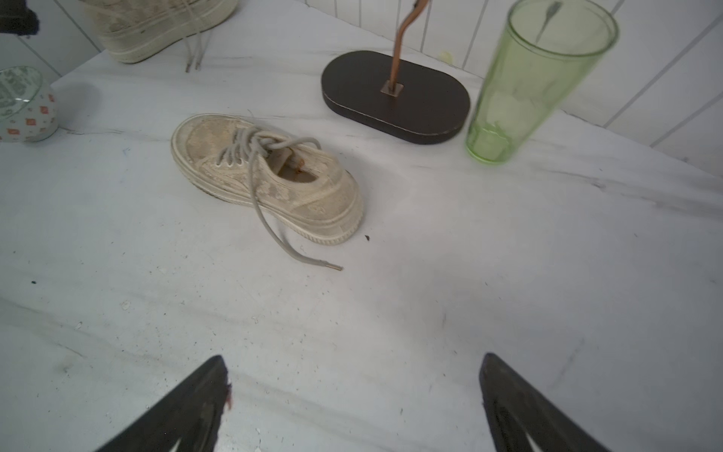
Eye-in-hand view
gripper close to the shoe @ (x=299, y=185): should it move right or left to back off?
right
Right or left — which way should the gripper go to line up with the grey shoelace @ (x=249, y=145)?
left
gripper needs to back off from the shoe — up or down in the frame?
down
